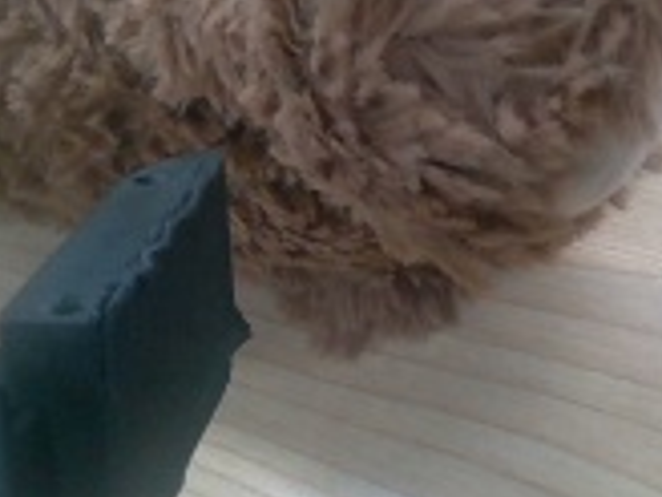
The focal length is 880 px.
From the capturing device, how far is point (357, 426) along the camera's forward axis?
18.5cm

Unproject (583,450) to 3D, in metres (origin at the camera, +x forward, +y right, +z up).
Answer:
(0.163, 0.047, -0.037)

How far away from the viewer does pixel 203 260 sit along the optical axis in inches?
3.50

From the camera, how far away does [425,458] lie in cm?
17.4

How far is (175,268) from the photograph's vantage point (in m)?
0.082

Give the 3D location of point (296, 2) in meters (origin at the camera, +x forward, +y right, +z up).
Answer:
(0.096, -0.004, 0.027)

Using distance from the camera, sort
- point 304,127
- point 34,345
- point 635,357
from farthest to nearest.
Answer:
point 635,357, point 304,127, point 34,345

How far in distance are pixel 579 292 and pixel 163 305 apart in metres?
0.124

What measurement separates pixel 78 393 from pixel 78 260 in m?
0.013

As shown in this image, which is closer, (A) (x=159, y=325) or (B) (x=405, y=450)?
(A) (x=159, y=325)

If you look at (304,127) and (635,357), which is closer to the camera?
(304,127)

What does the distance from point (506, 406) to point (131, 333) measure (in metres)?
0.116

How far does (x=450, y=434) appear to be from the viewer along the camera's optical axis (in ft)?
0.576

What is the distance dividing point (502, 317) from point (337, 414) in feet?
0.132

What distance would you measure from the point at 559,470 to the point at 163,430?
0.103m

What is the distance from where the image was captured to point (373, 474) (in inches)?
6.97

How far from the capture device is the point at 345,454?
7.16 inches

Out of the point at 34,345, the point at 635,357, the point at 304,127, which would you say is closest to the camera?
the point at 34,345

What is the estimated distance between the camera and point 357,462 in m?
0.180

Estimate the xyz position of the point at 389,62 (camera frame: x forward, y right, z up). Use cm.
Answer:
(9.1, 0.6, 1.9)

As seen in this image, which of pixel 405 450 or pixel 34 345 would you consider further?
pixel 405 450

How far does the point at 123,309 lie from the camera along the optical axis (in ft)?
0.234
